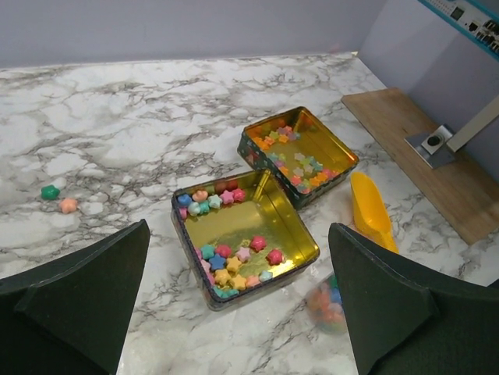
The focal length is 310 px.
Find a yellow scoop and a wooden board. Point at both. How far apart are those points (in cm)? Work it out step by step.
Yellow scoop: pixel (371, 218), depth: about 52.3 cm
Wooden board: pixel (458, 187), depth: about 68.0 cm
Difference across the image: about 26.4 cm
Depth difference = 68.0 - 52.3 = 15.7 cm
Total distance = sqrt(difference across the image^2 + depth difference^2) = sqrt(26.4^2 + 15.7^2) = 30.7 cm
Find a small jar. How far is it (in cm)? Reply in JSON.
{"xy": [323, 300], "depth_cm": 39.9}
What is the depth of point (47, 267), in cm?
9.0
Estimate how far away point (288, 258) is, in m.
0.481
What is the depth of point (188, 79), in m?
0.681
